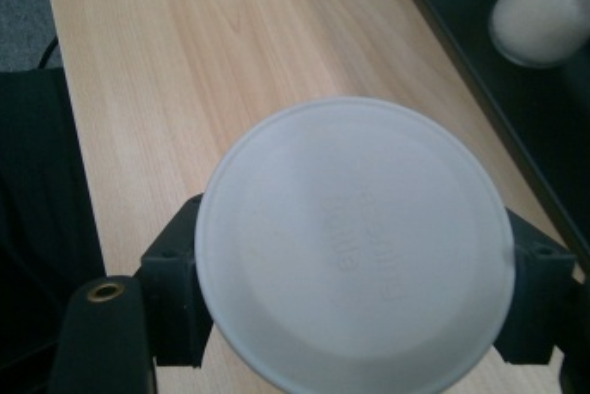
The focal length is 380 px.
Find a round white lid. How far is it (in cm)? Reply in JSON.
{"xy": [355, 243], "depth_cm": 7.5}
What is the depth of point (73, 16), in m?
0.303
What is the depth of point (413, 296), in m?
0.071
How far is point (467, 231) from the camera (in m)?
0.076
